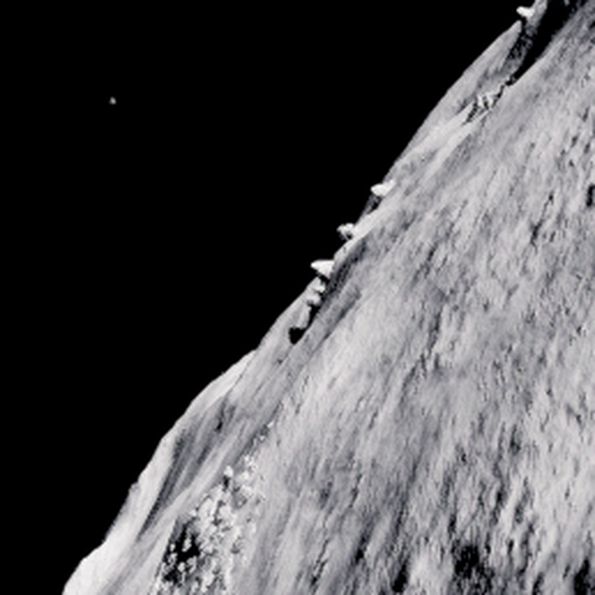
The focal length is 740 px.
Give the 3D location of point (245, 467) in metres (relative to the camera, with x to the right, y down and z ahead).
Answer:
(-3.26, 10.13, 45.03)

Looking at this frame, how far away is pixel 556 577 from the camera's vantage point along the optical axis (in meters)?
16.7

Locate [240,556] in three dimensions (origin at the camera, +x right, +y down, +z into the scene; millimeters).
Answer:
(-2940, 12883, 37512)

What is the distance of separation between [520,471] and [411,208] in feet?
159

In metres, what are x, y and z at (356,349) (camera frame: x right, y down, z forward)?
(3.24, 2.87, 42.91)

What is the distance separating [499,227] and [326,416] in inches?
515

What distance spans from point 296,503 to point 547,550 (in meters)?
19.3

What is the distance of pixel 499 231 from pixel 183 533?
2853 centimetres

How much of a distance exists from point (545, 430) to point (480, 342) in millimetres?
8221

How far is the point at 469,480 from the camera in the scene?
23119 mm

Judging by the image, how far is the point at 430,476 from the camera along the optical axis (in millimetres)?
25674

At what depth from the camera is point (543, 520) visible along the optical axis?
61.2ft

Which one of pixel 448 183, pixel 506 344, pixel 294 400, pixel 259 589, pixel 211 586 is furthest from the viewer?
pixel 448 183

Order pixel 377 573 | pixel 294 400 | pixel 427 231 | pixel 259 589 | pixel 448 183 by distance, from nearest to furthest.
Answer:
pixel 377 573 < pixel 259 589 < pixel 294 400 < pixel 427 231 < pixel 448 183

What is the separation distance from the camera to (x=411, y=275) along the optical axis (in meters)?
44.6

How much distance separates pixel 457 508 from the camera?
2265cm

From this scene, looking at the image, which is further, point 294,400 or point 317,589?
point 294,400

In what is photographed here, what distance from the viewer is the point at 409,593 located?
21929mm

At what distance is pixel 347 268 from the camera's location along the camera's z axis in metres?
78.8

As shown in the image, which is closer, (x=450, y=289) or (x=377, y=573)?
(x=377, y=573)

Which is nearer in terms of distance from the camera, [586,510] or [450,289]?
[586,510]

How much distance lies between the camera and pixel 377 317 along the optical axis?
44.1 metres

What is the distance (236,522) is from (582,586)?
90.7 feet
